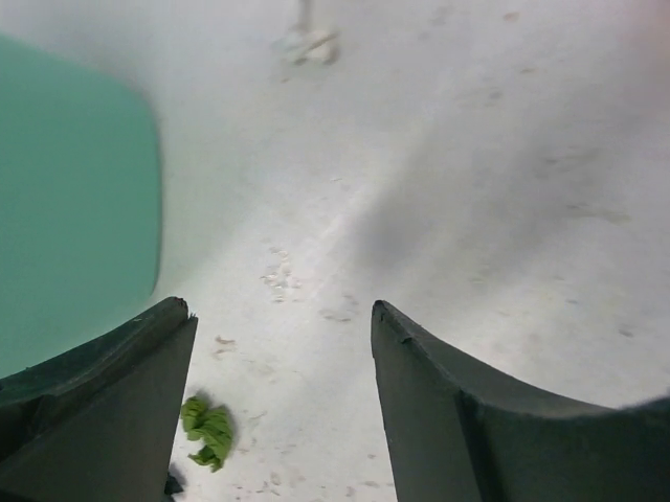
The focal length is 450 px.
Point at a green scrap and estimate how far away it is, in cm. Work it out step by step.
Location: (209, 431)
Opposite edges: (200, 397), (216, 469)
Size in pixels = sqrt((216 - 200)^2 + (469 - 397)^2) = 74 px
Physical size ≈ 5.3 cm
Distance from the camera = focal length * physical size / size in pixels = 450 * 5.3 / 74 = 32.2 cm
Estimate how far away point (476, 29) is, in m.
0.249
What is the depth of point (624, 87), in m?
0.233
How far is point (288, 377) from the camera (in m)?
0.317
